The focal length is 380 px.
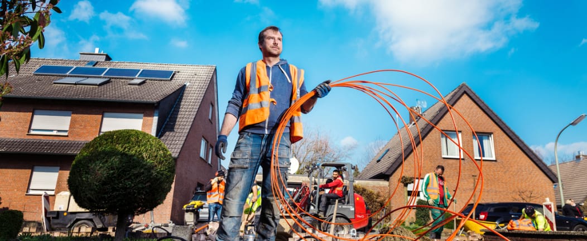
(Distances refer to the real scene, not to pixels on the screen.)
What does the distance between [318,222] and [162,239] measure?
563cm

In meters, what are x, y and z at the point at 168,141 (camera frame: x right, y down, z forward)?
(-5.75, 0.97, 17.39)

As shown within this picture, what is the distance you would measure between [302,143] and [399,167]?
17886 mm

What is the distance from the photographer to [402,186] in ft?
62.6

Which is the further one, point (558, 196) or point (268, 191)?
point (558, 196)

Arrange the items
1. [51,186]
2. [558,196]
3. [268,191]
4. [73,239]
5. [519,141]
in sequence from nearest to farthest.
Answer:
1. [268,191]
2. [73,239]
3. [51,186]
4. [519,141]
5. [558,196]

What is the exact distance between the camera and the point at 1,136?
1728 centimetres

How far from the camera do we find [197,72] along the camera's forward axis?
2336cm

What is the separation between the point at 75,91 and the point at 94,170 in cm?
1231

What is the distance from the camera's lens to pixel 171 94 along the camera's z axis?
19.0m

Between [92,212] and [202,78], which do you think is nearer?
[92,212]

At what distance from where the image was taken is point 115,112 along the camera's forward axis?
58.2 ft

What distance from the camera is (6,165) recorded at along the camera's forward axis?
53.7ft

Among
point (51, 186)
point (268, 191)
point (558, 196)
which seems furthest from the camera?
point (558, 196)

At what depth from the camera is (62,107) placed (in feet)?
58.0

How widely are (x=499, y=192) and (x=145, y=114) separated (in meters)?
18.2

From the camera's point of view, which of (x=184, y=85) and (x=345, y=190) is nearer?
(x=345, y=190)

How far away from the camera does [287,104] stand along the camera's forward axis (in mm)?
3508

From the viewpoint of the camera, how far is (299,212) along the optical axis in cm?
907

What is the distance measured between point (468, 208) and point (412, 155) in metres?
5.54

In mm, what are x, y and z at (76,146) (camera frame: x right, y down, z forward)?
(-9468, 1133, 16469)

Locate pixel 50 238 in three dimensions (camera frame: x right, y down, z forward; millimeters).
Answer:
(-4579, 2224, 7105)

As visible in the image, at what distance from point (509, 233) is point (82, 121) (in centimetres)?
1740
